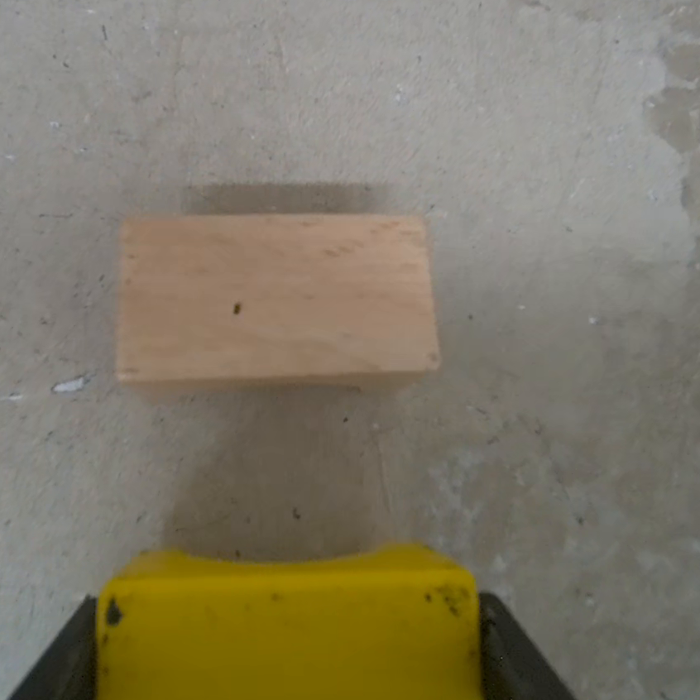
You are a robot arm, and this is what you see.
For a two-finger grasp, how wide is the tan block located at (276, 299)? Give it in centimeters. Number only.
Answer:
3.0
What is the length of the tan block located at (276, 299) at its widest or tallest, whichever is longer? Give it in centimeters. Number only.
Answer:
5.8
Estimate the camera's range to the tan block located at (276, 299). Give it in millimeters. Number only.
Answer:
102
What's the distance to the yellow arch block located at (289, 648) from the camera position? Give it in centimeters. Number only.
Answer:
8.2
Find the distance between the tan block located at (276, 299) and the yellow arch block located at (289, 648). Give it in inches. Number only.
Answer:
2.1
